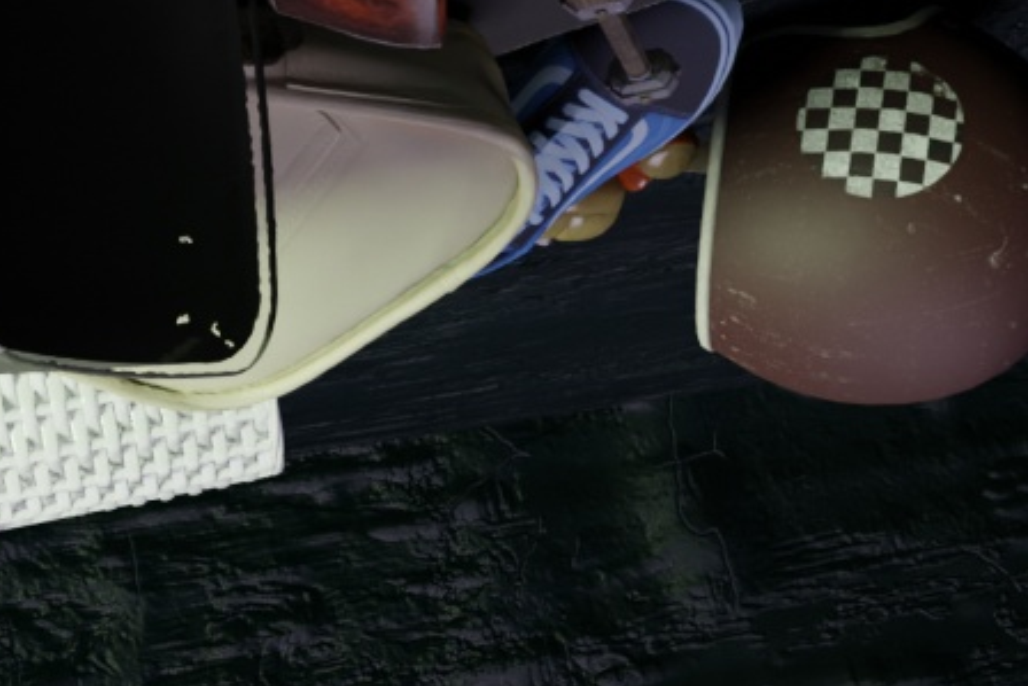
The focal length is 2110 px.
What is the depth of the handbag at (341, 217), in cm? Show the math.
Opposite edges: (456, 25), (228, 409)
True size ≈ 20.5 cm
Size in pixels = √((456 − 228)² + (409 − 25)²) = 447 px
Depth = focal length × true size ÷ size in pixels = 2110 × 20.5 ÷ 447 = 96.8 cm
